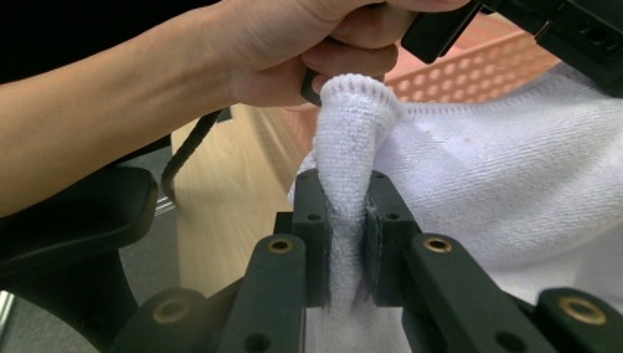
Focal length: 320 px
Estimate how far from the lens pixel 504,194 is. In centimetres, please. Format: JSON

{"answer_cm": 10.1}

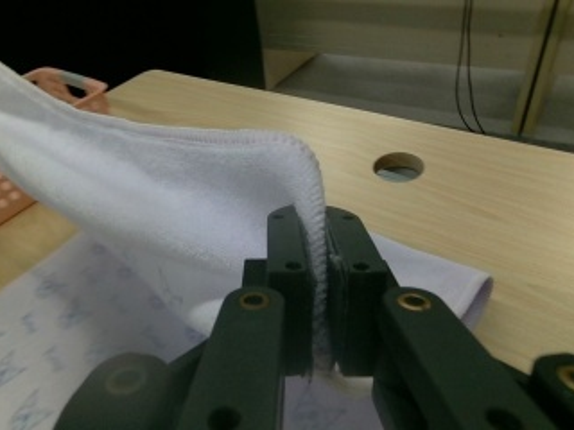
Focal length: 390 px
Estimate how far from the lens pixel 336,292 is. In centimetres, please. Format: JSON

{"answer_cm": 8.1}

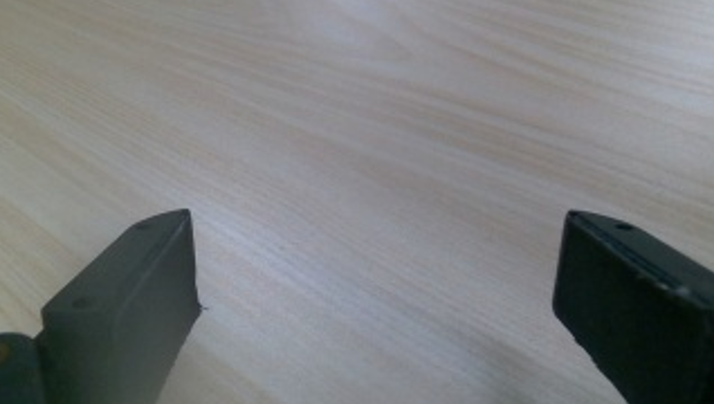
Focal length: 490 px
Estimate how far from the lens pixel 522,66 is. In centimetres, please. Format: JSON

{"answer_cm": 18.9}

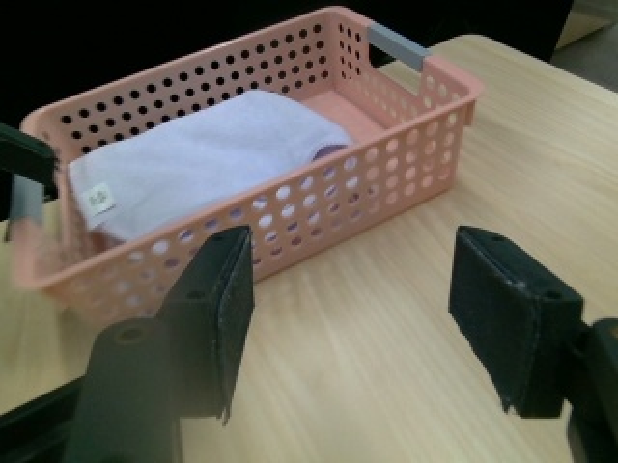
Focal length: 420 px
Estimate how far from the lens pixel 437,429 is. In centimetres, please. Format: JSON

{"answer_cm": 21.1}

